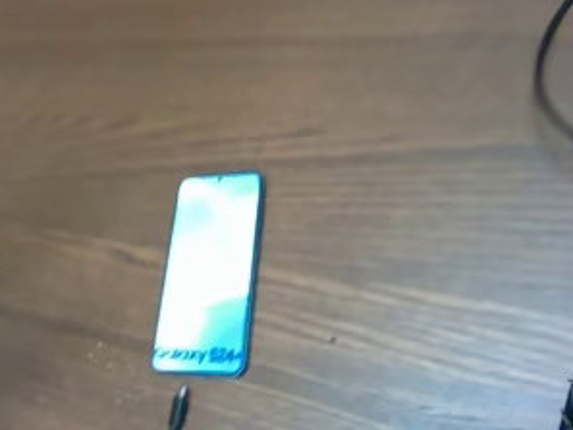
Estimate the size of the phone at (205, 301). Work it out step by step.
True size ≈ 16.0 cm
Endpoints: (199, 375), (218, 174)
Size in the image = √((218 − 199)² + (375 − 174)²) = 202 px
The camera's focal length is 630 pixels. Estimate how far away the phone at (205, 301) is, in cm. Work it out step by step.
Depth = focal length × true size / size in the image = 630 × 16.0 / 202 = 49.9 cm
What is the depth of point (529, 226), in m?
0.42
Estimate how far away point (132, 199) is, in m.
0.55
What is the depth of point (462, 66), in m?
0.49
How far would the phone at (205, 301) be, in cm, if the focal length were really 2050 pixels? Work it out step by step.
Depth = focal length × true size / size in the image = 2050 × 16.0 / 202 = 162.4 cm
